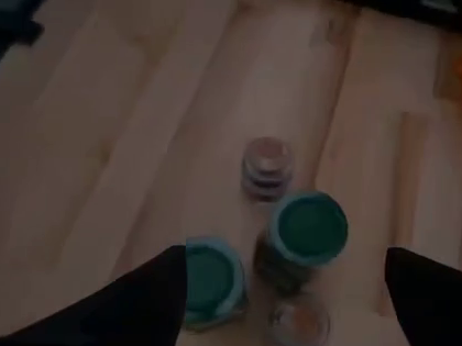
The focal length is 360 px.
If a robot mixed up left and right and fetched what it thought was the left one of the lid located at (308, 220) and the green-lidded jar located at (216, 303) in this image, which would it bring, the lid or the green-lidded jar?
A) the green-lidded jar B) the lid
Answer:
B
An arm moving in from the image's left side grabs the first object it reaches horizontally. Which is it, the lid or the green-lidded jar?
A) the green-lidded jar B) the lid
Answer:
A
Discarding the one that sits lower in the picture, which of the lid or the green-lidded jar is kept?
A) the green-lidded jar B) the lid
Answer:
B
